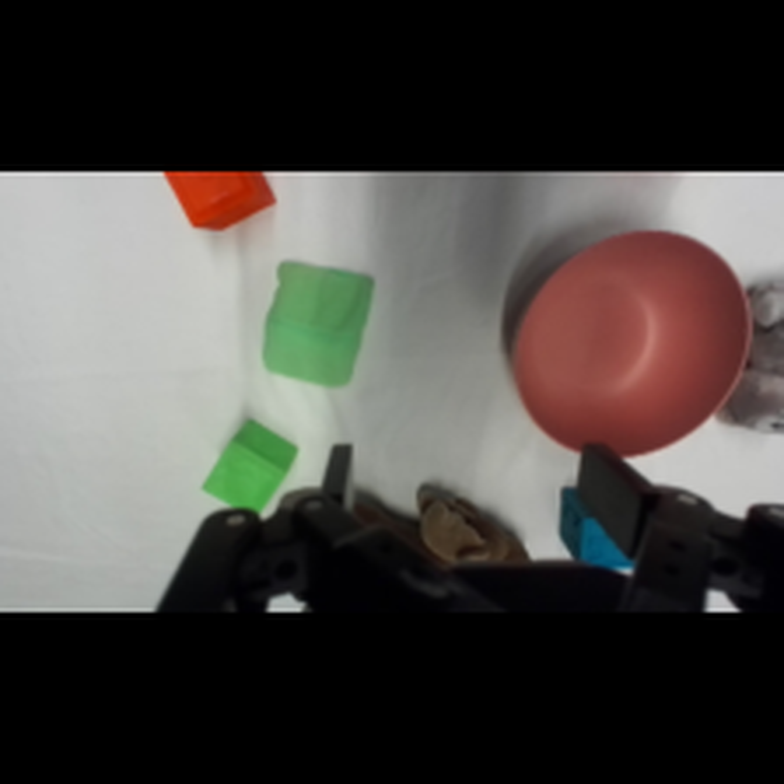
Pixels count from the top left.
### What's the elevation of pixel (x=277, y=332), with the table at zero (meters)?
0.040 metres

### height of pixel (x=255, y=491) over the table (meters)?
0.050 metres

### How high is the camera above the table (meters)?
0.380 metres

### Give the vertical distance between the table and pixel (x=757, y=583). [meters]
0.298 metres

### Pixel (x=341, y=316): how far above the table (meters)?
0.034 metres

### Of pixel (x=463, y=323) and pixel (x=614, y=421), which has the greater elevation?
pixel (x=614, y=421)

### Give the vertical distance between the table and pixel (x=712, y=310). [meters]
0.046 metres

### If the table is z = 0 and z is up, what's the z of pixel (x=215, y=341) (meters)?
0.000 metres

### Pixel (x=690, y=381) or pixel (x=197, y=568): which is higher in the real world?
pixel (x=197, y=568)

